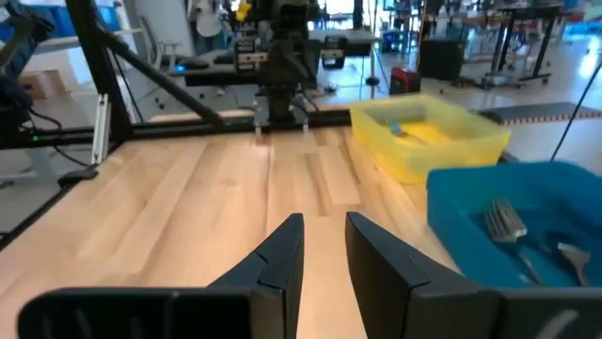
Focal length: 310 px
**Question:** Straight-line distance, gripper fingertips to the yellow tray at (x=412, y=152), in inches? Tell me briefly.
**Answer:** 15 inches.

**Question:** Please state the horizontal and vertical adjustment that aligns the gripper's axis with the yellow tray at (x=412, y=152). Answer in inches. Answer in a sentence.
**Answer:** Shift 6 inches right and 3 inches down.

